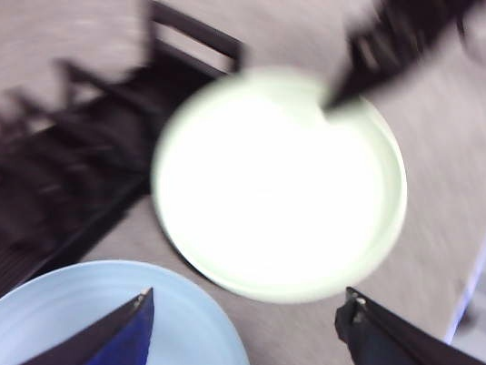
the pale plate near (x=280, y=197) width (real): 21.6 centimetres
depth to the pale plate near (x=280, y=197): 36.5 centimetres
